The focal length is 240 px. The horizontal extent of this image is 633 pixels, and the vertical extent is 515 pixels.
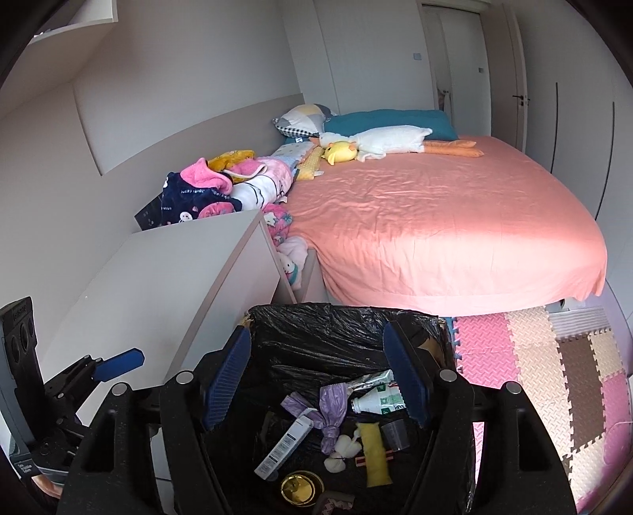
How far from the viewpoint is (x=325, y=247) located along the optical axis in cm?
87.1

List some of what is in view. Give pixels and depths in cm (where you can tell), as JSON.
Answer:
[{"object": "white bottle", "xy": [380, 399], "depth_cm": 38.7}, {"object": "white box", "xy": [283, 450], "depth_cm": 33.6}, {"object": "purple bag", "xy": [332, 412], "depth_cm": 40.5}, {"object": "gold lid", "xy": [297, 488]}, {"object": "yellow wrapper", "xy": [376, 455], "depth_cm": 31.3}, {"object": "black bag", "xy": [328, 329], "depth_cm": 37.4}]

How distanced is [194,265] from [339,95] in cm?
278.3

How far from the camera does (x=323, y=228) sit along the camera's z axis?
34.97 inches

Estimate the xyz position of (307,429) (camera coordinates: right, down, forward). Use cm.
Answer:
(-1.7, 28.5, 36.0)

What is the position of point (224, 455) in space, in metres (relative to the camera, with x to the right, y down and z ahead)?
(-0.145, 0.293, 0.274)

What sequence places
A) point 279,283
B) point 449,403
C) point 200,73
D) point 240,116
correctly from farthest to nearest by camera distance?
point 240,116
point 200,73
point 279,283
point 449,403

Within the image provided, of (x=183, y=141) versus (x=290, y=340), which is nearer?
(x=290, y=340)

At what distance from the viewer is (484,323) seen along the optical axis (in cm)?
91.5

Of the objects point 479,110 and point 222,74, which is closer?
point 222,74

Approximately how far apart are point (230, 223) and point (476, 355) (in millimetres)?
1033

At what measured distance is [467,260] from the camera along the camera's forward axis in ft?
2.508

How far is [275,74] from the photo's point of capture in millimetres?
1631

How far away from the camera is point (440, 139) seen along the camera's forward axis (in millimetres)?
1389

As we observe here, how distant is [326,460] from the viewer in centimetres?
33.7

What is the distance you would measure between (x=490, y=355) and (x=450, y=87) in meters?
3.953

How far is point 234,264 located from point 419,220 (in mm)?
702

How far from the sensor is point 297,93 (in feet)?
7.221
